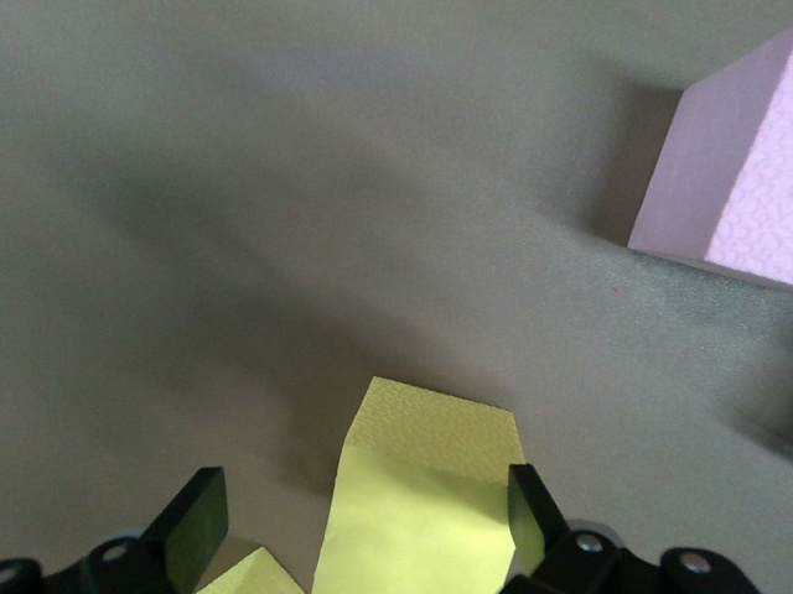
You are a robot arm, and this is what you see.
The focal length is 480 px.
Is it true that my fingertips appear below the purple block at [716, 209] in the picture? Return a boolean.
true
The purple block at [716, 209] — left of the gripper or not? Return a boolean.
false
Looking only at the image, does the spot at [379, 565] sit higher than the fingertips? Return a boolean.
false
